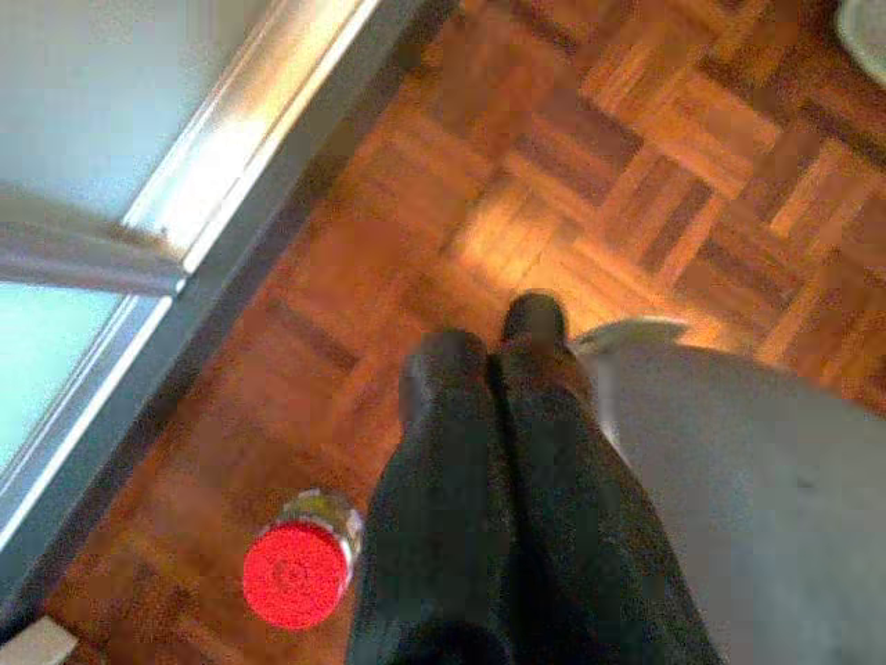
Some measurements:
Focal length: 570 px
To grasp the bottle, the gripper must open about 3.5 inches.
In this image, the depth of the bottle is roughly 19.2 inches.
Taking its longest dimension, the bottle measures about 5.7 inches.
